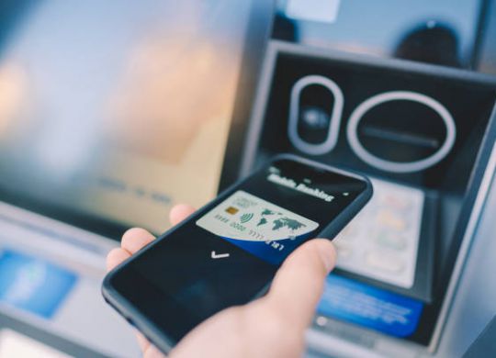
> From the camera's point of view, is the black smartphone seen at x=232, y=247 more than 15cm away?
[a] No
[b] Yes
b
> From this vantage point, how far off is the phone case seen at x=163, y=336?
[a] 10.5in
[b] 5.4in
a
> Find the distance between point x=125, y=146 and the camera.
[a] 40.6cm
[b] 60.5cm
a
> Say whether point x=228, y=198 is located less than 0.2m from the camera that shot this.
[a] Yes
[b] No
b
